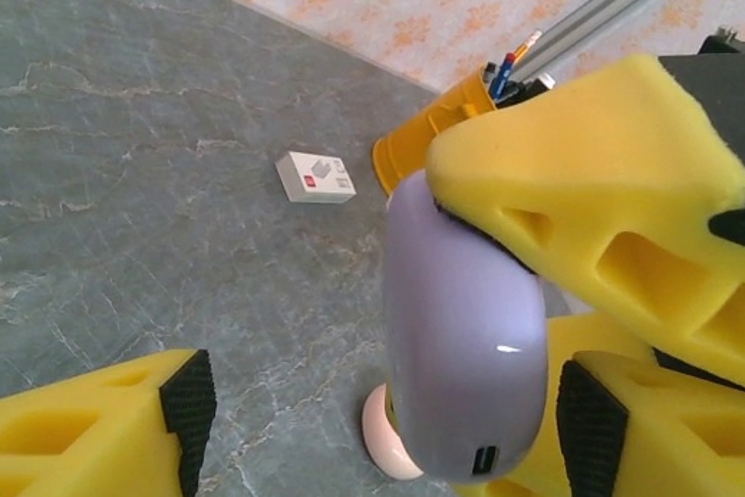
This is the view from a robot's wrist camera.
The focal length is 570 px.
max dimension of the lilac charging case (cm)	3.7
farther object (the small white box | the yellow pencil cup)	yellow pencil cup
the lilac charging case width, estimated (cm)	2.3
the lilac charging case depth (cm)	7.3
